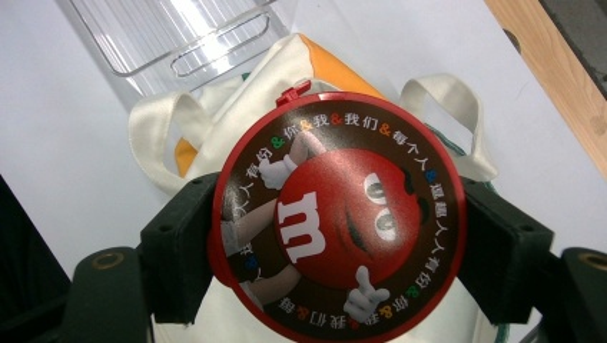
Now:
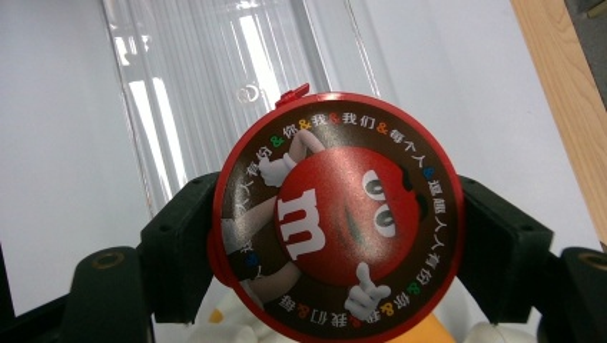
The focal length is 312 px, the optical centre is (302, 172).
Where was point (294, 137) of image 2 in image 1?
moved
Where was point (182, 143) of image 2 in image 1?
[109, 16]
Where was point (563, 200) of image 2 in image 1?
out of view
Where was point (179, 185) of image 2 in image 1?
[118, 51]
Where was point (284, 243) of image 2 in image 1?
moved
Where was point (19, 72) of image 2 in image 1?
out of view
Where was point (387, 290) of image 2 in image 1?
moved
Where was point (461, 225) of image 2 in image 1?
on the gripper
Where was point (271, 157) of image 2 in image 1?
moved
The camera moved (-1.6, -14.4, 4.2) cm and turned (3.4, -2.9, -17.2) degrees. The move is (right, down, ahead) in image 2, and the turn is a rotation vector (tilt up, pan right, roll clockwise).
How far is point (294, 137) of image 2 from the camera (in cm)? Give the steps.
In image 1: it moved, so can't triangulate
Depth ≈ 8.3 cm
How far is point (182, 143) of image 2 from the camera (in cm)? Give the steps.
In image 1: (109, 16)
Lens distortion: small
With the camera's turn undone = (109, 16) rotated by (-3.4, 2.9, 17.2) degrees = (184, -3)
Shift in y = -3 - 143 = -146 px
Pixels from centre = -3 - 172 = -175 px
Depth = (focal length · move down - pixels from centre · move ahead) / shift = (312 · (-14.4) - (-175) · 4.2) / (-146) = (-4492.8 - (-735)) / (-146) = -3757.8 / (-146) = 25.7 cm
